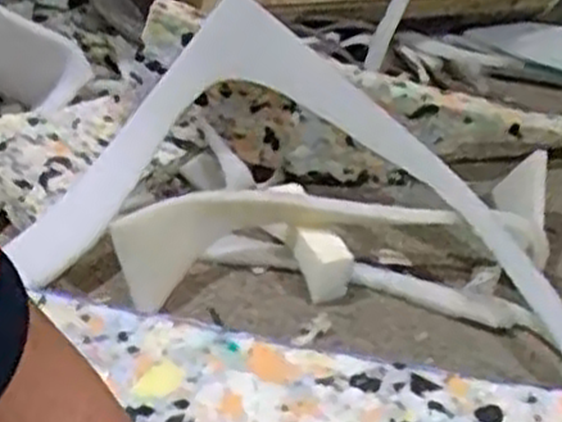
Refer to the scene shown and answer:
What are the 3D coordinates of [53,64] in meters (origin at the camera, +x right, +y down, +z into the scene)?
(-0.206, -0.132, 0.815)

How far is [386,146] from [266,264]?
5.57 inches

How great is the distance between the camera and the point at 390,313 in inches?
28.74

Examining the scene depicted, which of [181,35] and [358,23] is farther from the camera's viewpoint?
[358,23]

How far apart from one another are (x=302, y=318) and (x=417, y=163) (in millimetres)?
160

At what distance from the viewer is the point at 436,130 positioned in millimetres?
857

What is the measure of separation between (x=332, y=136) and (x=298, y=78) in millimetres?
101

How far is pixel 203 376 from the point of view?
49.4 cm

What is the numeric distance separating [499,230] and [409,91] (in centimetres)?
17.8

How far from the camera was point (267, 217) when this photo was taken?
74.4 centimetres

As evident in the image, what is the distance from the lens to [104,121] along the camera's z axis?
820 millimetres

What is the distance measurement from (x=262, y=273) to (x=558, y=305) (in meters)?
0.237

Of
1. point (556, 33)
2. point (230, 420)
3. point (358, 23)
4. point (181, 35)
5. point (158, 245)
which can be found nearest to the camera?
point (230, 420)

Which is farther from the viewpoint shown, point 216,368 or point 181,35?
point 181,35

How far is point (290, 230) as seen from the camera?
2.437 ft

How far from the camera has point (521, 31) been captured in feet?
4.025

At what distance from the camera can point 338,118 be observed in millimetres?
769

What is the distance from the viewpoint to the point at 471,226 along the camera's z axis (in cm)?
73.0

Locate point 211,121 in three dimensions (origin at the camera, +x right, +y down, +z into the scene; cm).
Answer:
(-6.3, -8.1, 81.4)

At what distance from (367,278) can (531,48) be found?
22.44 inches

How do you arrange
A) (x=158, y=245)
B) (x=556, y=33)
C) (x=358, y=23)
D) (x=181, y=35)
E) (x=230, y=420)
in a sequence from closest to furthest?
(x=230, y=420) → (x=158, y=245) → (x=181, y=35) → (x=358, y=23) → (x=556, y=33)

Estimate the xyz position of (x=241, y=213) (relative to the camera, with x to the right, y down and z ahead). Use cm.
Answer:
(-3.2, 0.2, 73.9)

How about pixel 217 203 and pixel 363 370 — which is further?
pixel 217 203
